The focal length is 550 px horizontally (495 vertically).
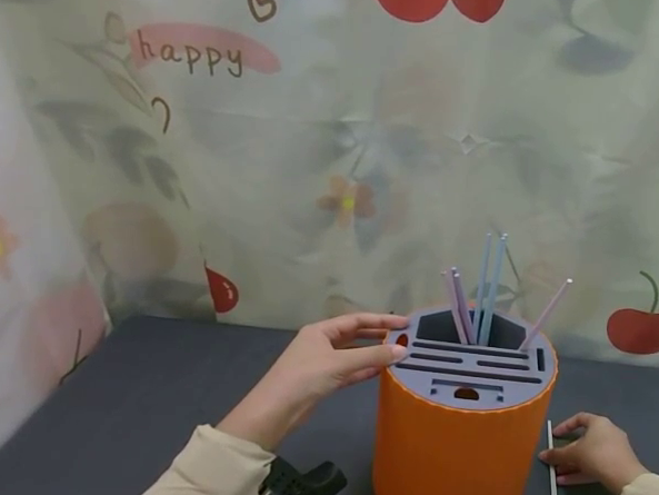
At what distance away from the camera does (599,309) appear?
684 mm

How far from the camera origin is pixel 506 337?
48.6 centimetres

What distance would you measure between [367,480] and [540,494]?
0.602 feet

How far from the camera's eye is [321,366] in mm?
422

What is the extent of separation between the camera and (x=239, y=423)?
0.40 metres

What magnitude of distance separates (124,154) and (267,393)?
47.4 cm

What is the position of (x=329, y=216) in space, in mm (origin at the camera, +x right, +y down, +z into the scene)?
(1, -41, 717)

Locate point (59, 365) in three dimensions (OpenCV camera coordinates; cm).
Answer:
(-31.2, 15.9, 73.0)

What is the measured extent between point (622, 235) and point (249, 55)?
1.533 ft

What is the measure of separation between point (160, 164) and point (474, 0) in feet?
1.44

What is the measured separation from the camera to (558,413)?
2.109 feet

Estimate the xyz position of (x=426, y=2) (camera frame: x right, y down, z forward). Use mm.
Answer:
(98, -265, 571)

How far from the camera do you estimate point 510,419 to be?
1.276 feet

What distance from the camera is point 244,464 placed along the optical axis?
0.38m

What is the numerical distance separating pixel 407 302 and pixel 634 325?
1.039 ft

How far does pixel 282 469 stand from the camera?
0.40m

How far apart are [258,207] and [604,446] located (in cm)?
49.2

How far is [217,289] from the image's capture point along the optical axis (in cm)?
79.4
